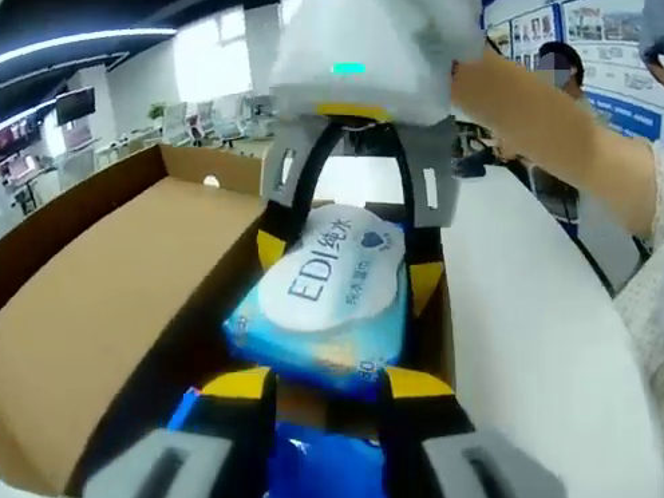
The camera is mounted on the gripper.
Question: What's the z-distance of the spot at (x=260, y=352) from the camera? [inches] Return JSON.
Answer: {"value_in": 5.1}

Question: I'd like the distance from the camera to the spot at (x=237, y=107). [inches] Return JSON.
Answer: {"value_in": 138.2}

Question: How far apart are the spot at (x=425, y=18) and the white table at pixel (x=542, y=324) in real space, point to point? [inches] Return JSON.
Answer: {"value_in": 11.8}

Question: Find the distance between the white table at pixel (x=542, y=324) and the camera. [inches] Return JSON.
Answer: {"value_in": 9.1}

